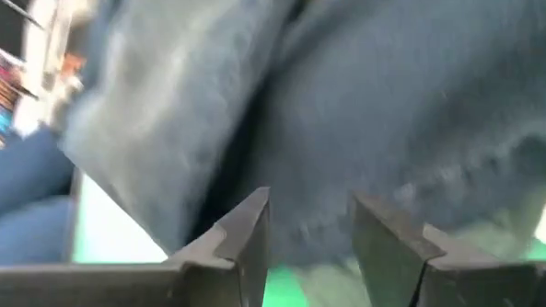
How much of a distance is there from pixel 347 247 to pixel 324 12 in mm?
155

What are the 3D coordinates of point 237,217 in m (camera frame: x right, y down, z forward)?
(-0.009, 0.016, 0.076)

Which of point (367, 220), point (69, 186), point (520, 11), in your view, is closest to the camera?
point (367, 220)

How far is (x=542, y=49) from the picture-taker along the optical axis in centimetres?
15.0

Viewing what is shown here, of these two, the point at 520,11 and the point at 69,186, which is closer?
the point at 520,11

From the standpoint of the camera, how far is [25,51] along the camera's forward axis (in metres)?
2.258

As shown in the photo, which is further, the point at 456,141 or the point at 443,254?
the point at 456,141

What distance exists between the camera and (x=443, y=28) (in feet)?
0.557

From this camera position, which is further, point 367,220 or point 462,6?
point 462,6

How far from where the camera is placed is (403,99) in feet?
0.582

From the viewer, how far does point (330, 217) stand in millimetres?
193

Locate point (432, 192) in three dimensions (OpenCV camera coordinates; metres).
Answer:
(0.090, 0.022, 0.166)

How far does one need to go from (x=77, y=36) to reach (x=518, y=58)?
2.835 metres

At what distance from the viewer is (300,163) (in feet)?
0.665

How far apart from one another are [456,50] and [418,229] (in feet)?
0.457

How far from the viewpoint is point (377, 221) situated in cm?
7.8

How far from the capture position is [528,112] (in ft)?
0.509

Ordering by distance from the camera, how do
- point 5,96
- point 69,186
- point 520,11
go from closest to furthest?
point 520,11
point 69,186
point 5,96

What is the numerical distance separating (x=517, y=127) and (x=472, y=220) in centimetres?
5.6

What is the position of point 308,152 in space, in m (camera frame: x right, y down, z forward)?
(0.024, -0.001, 0.200)

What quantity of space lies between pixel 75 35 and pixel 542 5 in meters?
2.887

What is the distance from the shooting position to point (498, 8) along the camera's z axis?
15.8cm

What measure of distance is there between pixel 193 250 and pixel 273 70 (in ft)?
0.543
